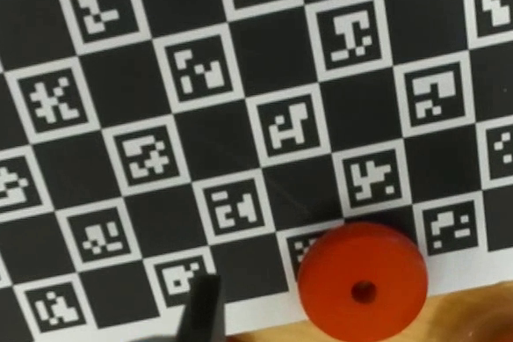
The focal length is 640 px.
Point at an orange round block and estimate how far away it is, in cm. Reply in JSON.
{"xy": [363, 272], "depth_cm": 18.1}
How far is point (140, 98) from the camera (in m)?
0.172
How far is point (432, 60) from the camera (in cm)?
17.0
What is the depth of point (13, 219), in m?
0.184
